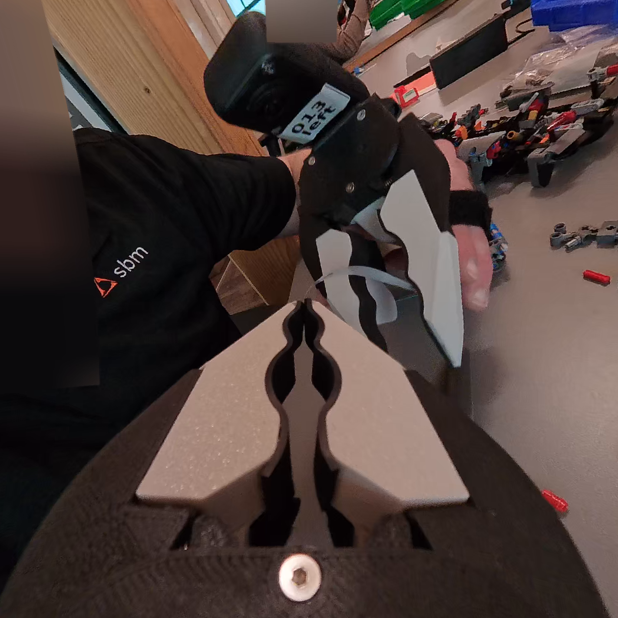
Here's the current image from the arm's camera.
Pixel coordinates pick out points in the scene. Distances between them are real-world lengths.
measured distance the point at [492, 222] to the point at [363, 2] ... 2041 millimeters
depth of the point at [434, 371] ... 248 millimeters
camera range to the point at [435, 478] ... 65 millimeters
